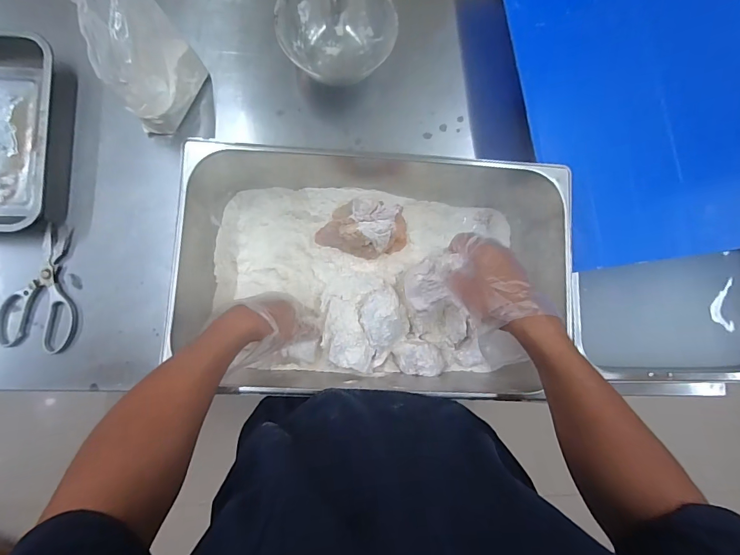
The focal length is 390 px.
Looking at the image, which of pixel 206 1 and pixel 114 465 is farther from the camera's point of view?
pixel 206 1

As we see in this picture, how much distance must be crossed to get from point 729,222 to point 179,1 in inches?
38.76

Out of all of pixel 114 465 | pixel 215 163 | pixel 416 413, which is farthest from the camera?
pixel 215 163

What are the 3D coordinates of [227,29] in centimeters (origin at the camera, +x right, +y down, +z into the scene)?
(-24.8, -43.1, 67.8)

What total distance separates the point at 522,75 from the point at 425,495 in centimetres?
58.8

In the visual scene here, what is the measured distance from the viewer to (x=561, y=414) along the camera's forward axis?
41.3 centimetres

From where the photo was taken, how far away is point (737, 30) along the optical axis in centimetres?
59.5

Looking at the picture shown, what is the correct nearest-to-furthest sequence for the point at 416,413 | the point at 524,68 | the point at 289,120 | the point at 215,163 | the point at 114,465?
the point at 114,465, the point at 416,413, the point at 215,163, the point at 524,68, the point at 289,120

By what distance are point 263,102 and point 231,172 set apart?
189 mm

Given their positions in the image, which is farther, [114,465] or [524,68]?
[524,68]

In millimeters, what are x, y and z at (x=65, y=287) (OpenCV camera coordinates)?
(-473, 15, 607)

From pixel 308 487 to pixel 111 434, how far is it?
185 mm

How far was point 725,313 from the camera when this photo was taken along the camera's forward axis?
2.014 feet

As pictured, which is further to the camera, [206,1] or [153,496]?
[206,1]

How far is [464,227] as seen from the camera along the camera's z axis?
2.183 ft

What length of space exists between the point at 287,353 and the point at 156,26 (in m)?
0.48

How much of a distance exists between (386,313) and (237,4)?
0.61 m

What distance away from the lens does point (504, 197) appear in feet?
2.00

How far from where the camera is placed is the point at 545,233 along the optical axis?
56.5 cm

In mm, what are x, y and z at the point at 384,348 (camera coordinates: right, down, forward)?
(21, 104, 568)

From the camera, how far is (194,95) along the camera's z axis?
635mm

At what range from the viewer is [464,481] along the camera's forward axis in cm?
29.8

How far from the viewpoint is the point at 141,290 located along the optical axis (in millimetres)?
626
